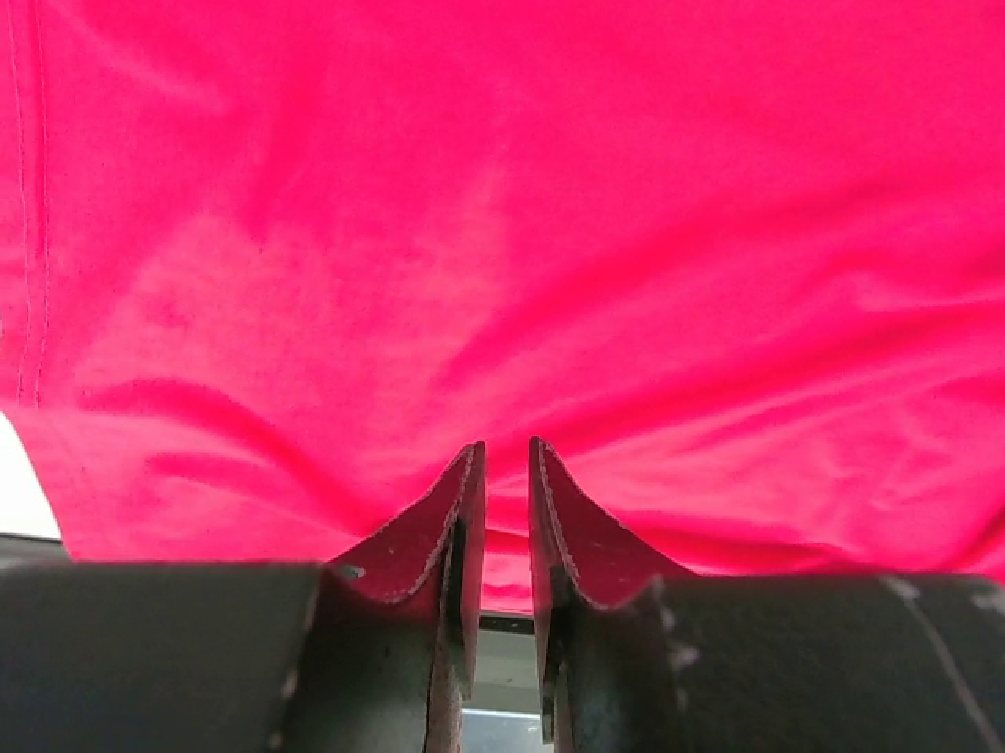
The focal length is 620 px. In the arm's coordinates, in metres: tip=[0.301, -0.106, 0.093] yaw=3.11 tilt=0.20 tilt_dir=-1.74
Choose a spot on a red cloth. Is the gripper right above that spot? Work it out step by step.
Red cloth: at (325, 243)
Going straight down, the gripper lands at: (499, 282)
Error right in the picture ≈ -0.057 m
Error up in the picture ≈ 0.016 m
Picture right, in the arm's axes = (cos(yaw), sin(yaw)) = (cos(3.11), sin(3.11)) = (-1.000, 0.032)
Picture up, in the arm's axes = (-sin(yaw), cos(yaw)) = (-0.032, -1.000)
Move = error right × picture right + error up × picture up = -0.057 × (-1.000, 0.032) + 0.016 × (-0.032, -1.000) = (0.056, -0.018) m
New position = tip + move = (0.301, -0.106) + (0.056, -0.018) = (0.357, -0.124) m
Distance to move = √(0.056² + (-0.018)²) = 0.059 m
Lined up (within 0.02 m)? 0.059 ≥ 0.02, so no
